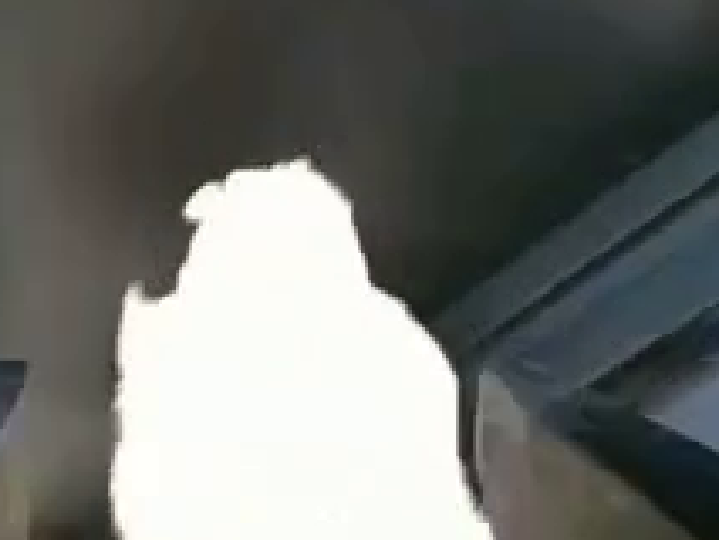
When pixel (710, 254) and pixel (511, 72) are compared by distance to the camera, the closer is pixel (511, 72).
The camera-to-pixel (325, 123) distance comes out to 117 mm.
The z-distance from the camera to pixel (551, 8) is 117 mm.
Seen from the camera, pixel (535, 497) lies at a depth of 97 mm.
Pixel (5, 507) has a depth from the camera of 89 mm.
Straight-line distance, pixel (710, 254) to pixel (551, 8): 47 mm.
